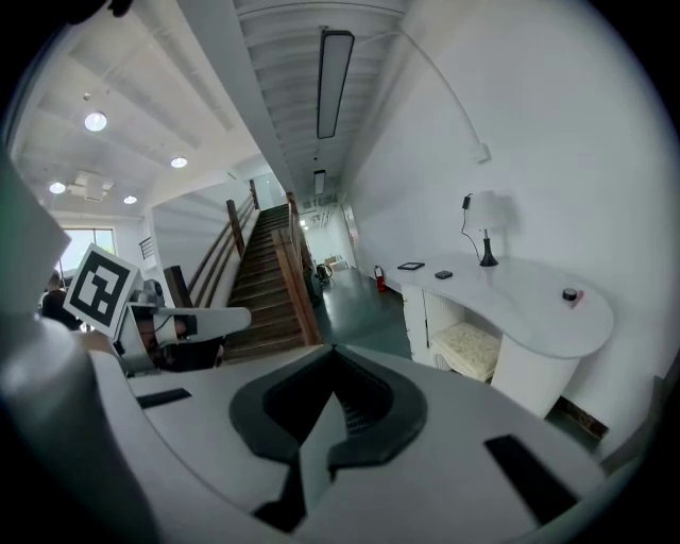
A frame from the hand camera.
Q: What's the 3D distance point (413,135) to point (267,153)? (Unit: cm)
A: 178.8 centimeters
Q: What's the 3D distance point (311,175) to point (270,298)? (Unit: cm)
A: 275.9 centimeters
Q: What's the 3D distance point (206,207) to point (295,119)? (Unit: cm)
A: 227.7 centimeters
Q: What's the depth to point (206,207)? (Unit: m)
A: 2.438 meters
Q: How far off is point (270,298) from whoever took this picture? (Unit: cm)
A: 227.1 centimeters
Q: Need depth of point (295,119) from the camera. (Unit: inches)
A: 59.5 inches
